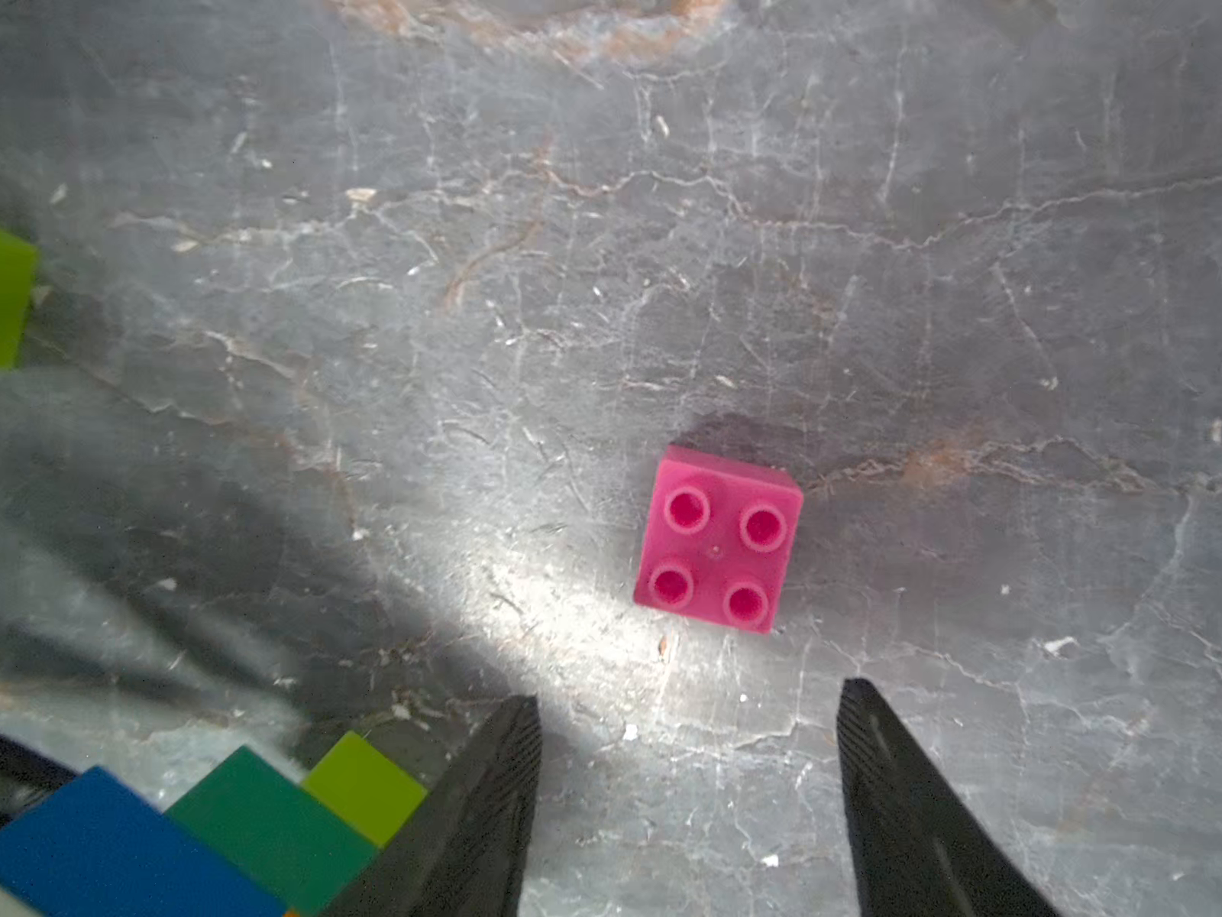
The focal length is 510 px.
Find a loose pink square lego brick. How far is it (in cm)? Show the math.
Location: (717, 539)
Edges: (647, 523), (790, 557)
Apparent size = sqrt((790 - 647)**2 + (557 - 523)**2) = 147 px
Physical size ~ 3.2 cm
Distance = focal length * physical size / apparent size = 510 * 3.2 / 147 = 11.1 cm
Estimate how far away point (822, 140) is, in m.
0.116
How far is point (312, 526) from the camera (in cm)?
13.5
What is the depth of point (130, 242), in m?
0.127
